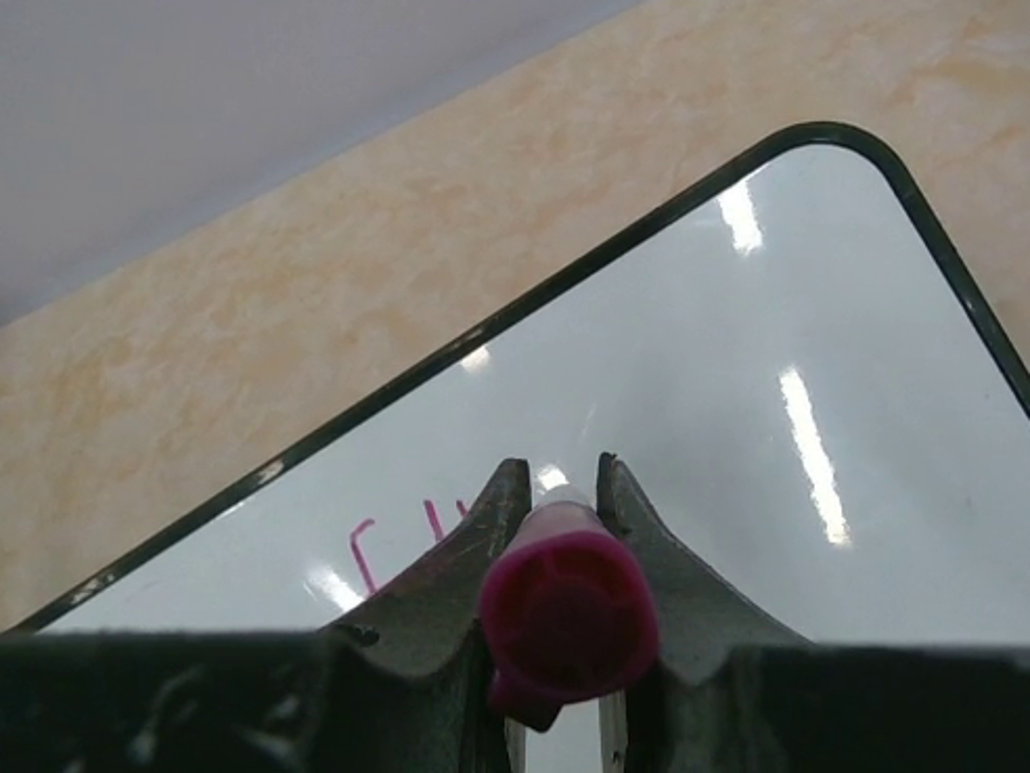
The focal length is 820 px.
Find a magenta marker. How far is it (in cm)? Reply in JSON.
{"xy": [564, 600], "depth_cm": 7.2}
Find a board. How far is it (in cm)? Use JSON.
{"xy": [784, 346], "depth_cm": 21.5}
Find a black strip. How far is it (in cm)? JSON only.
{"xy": [821, 133], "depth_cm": 21.0}
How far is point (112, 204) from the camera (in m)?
0.602
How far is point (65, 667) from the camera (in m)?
0.034
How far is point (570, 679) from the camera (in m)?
0.072
